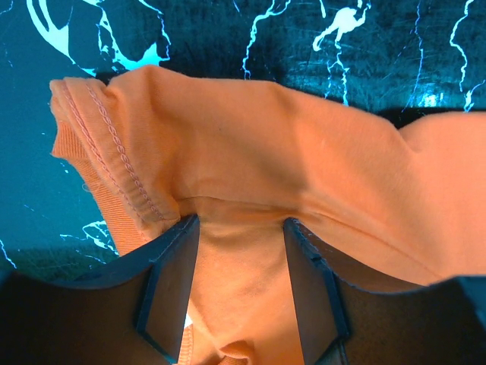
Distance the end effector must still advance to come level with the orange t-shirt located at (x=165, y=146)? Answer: Approximately 0.5in.
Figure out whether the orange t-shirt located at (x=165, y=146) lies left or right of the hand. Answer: Going by the photo, left.
